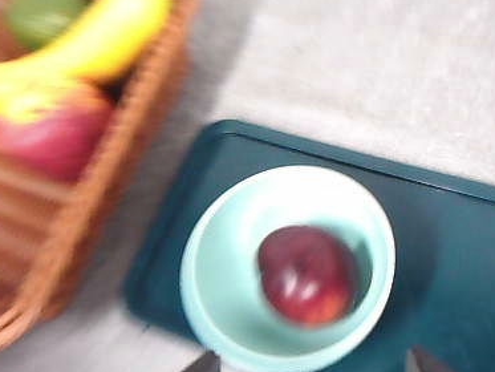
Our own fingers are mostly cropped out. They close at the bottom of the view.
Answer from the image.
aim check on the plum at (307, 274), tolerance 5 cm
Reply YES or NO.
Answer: NO.
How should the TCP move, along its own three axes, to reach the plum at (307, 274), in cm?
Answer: The fingertips will meet the plum at (307, 274) after a gripper-frame move of 0.2 cm to the left, 7.3 cm down and 19.4 cm forward.
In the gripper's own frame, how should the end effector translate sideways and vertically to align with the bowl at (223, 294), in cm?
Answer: To center the bowl at (223, 294) on the tool axis, the gripper moves 5.3 cm to the left and 9.8 cm down.
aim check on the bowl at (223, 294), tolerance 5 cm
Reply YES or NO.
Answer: NO.
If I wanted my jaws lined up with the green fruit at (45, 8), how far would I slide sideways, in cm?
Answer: That's 19.4 cm to the left.
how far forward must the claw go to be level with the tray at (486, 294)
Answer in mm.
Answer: I'd say 216 mm.
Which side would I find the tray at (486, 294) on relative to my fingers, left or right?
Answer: Confirmed: right.
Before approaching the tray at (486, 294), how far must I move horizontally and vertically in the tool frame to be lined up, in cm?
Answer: Move the gripper 10.5 cm to the right and 9.7 cm down.
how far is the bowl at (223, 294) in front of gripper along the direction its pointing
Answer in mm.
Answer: Around 219 mm to go.
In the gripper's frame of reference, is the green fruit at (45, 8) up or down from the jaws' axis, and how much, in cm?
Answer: It's 6.1 cm up.
